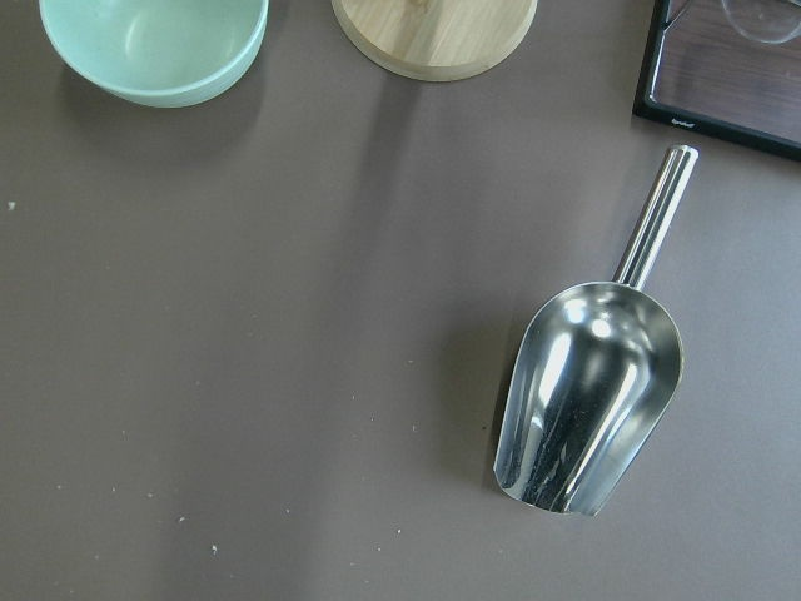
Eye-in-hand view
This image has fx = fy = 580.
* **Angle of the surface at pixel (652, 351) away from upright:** 57 deg
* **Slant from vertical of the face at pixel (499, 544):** 90 deg
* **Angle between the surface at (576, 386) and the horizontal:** 3 deg
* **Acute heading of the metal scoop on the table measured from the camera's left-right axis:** 74 deg
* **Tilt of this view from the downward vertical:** 9 deg
